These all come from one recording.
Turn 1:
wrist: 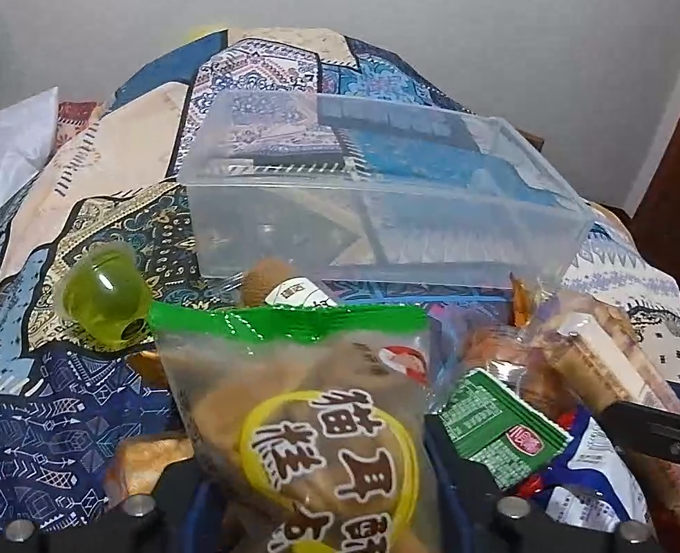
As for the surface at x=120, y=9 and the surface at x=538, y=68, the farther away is the surface at x=538, y=68.
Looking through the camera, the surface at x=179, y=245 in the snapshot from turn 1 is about 27.9 centimeters away.
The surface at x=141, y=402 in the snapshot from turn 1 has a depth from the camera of 18.0 centimeters.
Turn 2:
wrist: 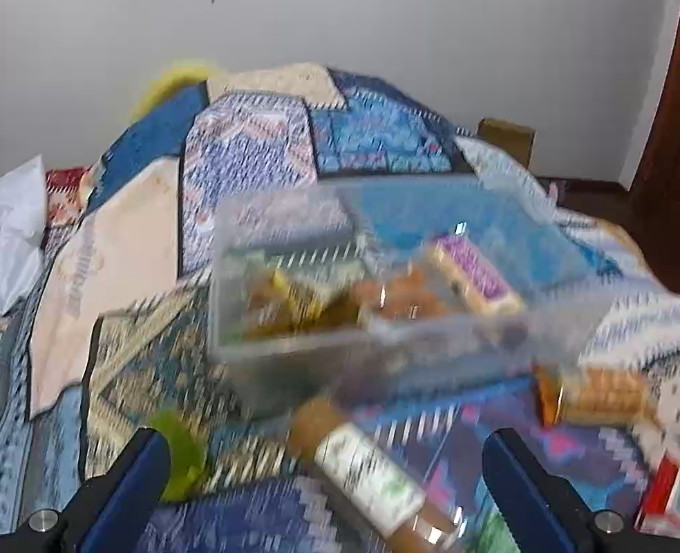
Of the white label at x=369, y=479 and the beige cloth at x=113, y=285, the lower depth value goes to the white label.
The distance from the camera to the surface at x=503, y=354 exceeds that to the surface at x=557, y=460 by 3.8 centimeters.
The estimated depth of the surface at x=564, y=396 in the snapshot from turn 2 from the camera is 24.0 centimeters.
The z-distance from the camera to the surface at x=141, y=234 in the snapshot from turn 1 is 28.7 centimeters.
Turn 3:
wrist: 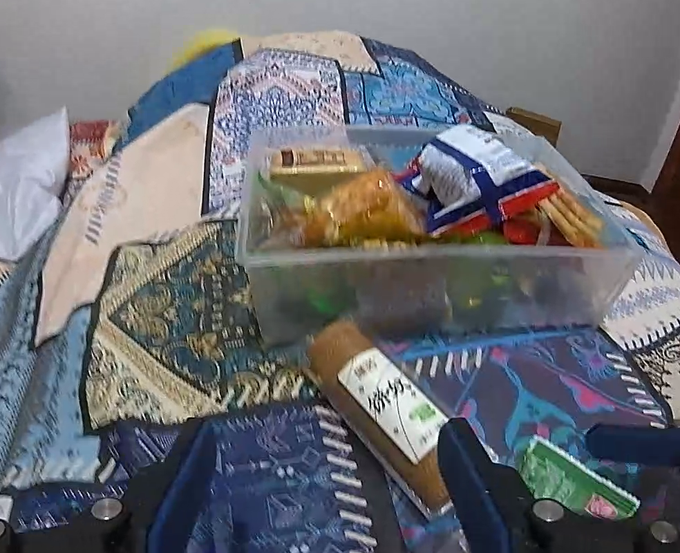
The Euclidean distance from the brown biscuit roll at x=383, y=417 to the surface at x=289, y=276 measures 8.5 centimeters.
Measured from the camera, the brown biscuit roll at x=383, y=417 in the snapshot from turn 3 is 18.3 centimeters away.
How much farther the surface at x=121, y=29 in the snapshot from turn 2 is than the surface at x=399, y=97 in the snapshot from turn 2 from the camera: 34.9 centimeters.
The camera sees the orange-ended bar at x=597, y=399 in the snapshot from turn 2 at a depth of 23.5 centimeters.
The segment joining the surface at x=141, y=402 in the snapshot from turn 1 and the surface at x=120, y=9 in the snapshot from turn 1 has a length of 146.0 centimeters.
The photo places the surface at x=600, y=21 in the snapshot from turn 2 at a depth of 133.6 centimeters.
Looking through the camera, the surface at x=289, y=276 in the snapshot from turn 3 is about 21.7 centimeters away.
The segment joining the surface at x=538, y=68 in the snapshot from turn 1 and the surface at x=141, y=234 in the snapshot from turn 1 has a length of 169.5 centimeters.
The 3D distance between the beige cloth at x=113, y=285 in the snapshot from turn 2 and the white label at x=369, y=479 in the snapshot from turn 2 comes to 29.8 centimeters.
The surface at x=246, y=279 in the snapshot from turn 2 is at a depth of 27.3 centimeters.
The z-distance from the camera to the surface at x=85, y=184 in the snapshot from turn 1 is 34.1 centimeters.
